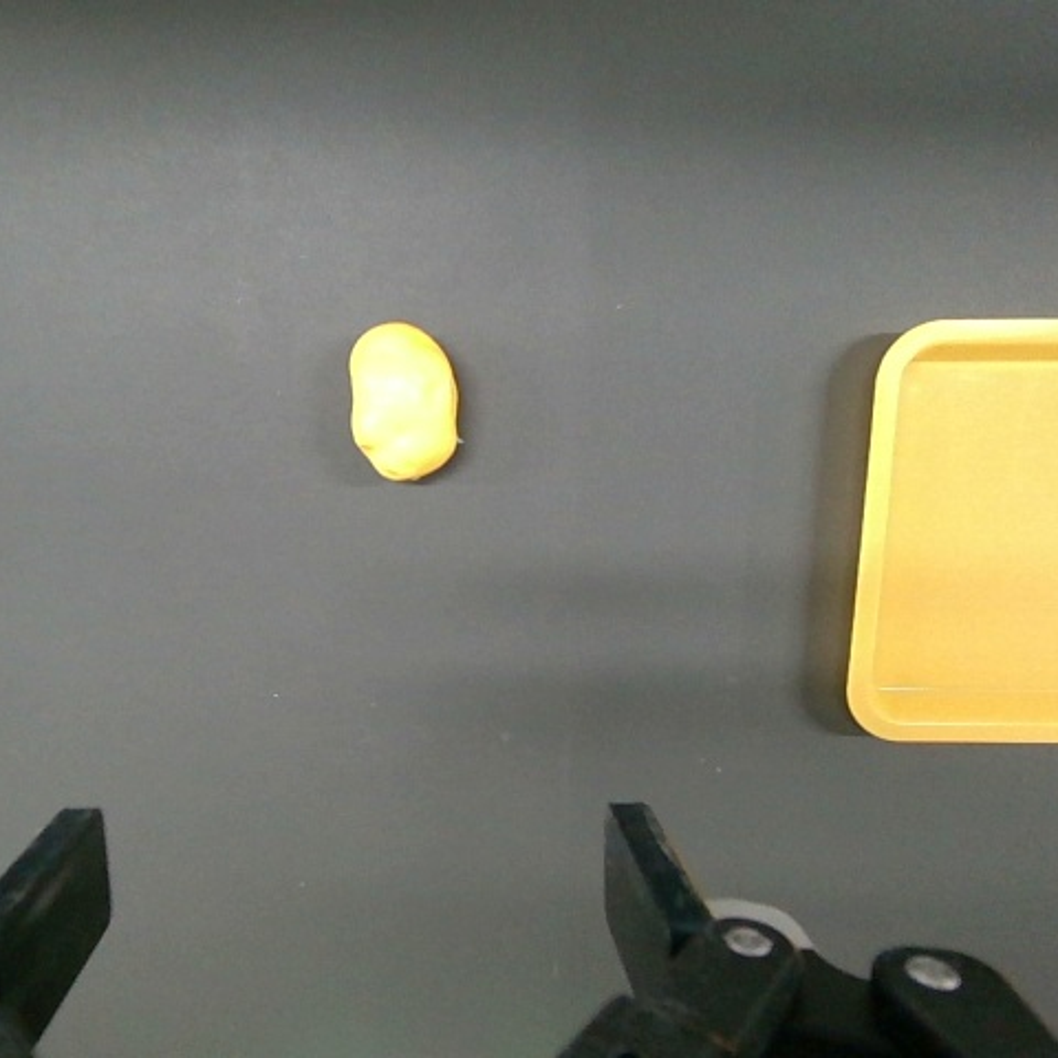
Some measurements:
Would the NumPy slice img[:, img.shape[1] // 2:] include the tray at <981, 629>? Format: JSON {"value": "yes"}
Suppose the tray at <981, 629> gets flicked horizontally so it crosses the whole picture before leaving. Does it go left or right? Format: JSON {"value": "left"}
